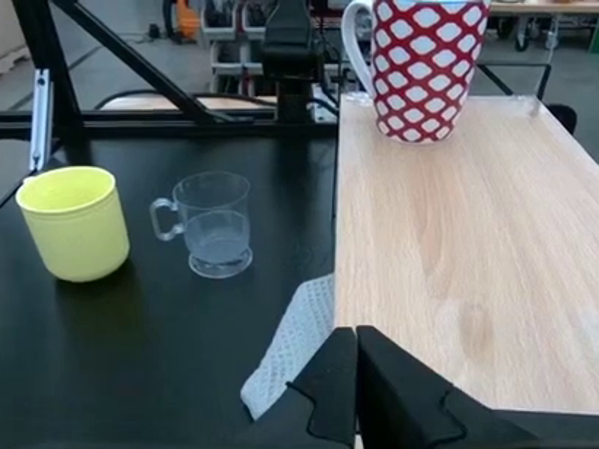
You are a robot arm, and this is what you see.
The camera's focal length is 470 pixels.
Query: Compute the real length of the yellow mug at (x=76, y=219). (in cm)
Result: Around 11.8 centimeters
Query: Measure the width of the yellow mug at (x=76, y=219) from the image. (in cm)
Result: Around 8.3 centimeters
Query: Which lies at the greater depth: the shelf at (x=496, y=263) or the yellow mug at (x=76, y=219)?
Result: The yellow mug
